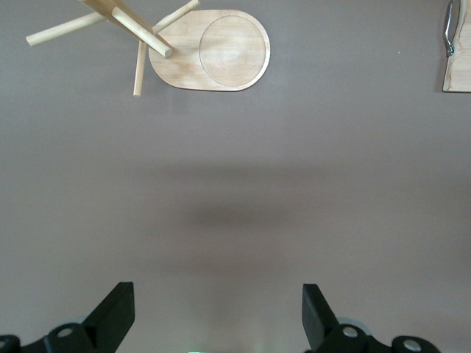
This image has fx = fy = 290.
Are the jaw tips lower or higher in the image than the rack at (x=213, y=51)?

lower

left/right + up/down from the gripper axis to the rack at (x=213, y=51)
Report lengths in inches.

1.3in left, 10.1in up

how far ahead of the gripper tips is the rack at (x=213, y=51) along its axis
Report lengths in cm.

35.8cm

